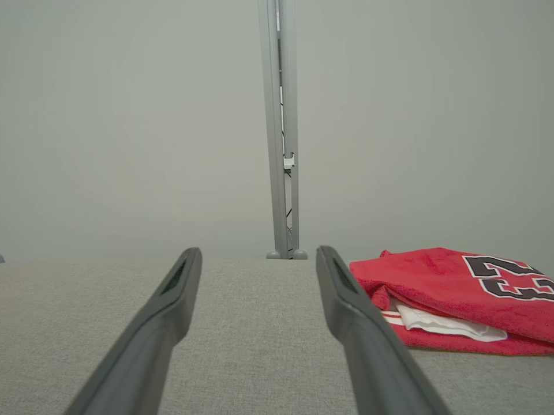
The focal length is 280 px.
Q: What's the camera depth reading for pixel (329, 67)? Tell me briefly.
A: About 0.633 meters from the camera.
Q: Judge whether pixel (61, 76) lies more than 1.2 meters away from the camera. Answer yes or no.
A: No
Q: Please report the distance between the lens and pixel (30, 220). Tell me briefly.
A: It's about 0.814 meters away.
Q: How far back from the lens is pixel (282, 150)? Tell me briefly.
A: 0.698 meters from the camera.
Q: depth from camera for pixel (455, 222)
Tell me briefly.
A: Pixel (455, 222) sits about 0.708 meters away.
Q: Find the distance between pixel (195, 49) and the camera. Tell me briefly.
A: Roughly 0.639 meters from the viewpoint.
